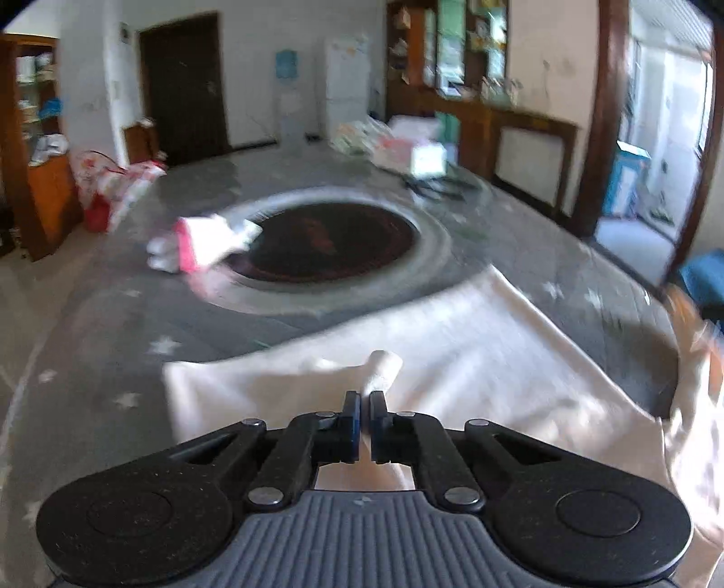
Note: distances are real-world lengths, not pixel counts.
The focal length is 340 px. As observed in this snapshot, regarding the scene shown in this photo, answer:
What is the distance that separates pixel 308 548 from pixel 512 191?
277.3 centimetres

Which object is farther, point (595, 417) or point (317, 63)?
point (317, 63)

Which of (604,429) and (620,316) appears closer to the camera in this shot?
(604,429)

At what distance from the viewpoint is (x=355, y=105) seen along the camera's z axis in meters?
3.378

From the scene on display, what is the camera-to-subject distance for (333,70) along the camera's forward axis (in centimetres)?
303.2

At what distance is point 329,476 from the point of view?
0.158m

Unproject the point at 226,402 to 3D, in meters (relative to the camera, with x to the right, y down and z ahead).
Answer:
(-0.085, 0.052, 0.192)

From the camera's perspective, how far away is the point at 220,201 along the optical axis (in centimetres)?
50.8

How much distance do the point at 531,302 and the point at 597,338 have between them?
0.074m

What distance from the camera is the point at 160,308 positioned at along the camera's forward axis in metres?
0.285

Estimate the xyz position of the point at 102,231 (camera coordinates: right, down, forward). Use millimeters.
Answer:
(-2254, -753, 2184)

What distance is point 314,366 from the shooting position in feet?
0.703

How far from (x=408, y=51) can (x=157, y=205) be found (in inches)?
156.08

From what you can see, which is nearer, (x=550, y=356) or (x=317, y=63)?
(x=550, y=356)

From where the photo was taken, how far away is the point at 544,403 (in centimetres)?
19.6

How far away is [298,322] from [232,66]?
4.363 meters

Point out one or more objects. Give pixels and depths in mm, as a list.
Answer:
- grey star-patterned table [90, 344]: 244 mm
- cream-white garment [475, 358]: 229 mm
- white-and-pink glove [199, 242]: 319 mm
- tissue box [416, 154]: 536 mm
- dark round inset [326, 240]: 385 mm

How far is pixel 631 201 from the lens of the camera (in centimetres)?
226.2
